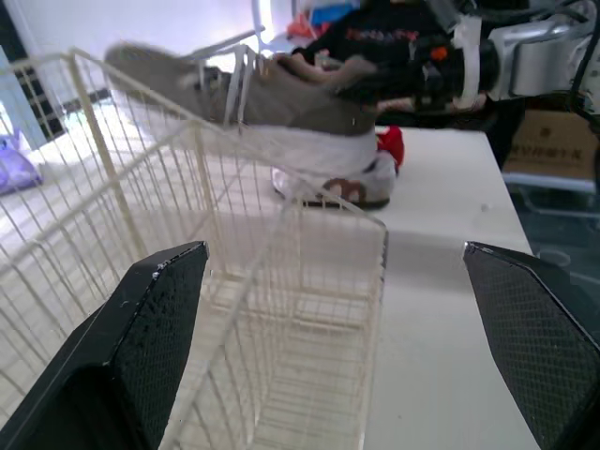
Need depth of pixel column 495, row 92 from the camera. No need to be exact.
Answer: Close to 13 inches.
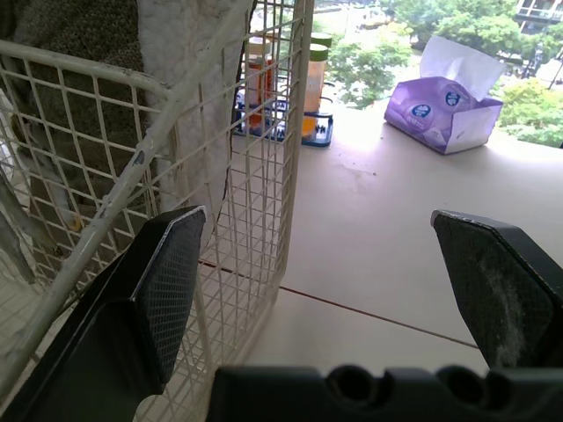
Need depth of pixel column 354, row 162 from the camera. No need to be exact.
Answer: Close to 18 inches.
